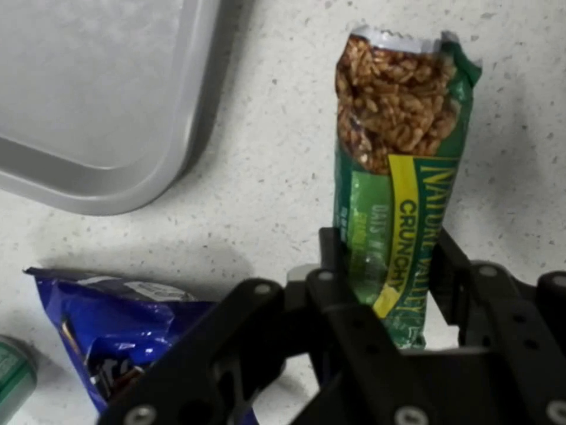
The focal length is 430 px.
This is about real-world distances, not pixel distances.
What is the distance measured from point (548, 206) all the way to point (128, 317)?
20.5cm

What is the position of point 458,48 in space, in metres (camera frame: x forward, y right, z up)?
(0.121, 0.051, 0.047)

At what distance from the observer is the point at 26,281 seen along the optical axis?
0.873 ft

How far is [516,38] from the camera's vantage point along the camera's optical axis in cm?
17.4

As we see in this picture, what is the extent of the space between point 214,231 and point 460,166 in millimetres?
129

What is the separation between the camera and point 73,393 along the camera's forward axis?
0.301 m

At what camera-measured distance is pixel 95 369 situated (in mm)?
204

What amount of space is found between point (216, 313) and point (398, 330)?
0.076 metres

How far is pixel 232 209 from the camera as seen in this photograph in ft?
0.743

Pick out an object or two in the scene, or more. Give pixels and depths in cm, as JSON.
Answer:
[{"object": "grey tray", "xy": [99, 189], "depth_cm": 21.7}, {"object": "green granola bar", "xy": [403, 113], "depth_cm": 12.4}]

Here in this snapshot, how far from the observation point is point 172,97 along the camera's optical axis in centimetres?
19.0

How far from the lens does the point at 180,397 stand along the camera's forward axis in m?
0.083

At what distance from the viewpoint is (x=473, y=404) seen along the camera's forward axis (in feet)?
0.260

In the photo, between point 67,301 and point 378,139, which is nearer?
point 378,139

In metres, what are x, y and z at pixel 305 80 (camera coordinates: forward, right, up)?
(0.194, 0.010, 0.060)

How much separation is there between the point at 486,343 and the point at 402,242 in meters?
0.045

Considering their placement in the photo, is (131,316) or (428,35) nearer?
(428,35)
